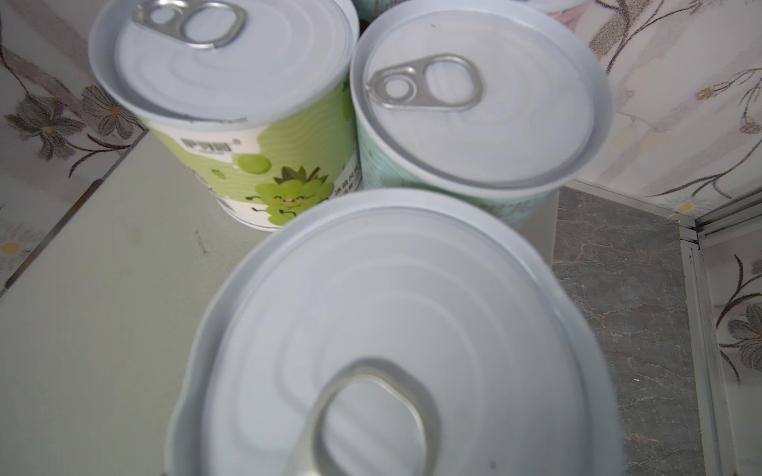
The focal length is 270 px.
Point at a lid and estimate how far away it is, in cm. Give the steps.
Position in the image: (276, 60)
Edge pixels: (115, 62), (348, 62)
Size in the image = 348 - 115 = 233 px
Physical size ≈ 6.5 cm
Depth = focal length * physical size / size in the image = 270 * 6.5 / 233 = 7.5 cm
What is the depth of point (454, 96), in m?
0.078
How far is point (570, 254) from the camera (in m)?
0.504
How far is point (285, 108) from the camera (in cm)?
7.1
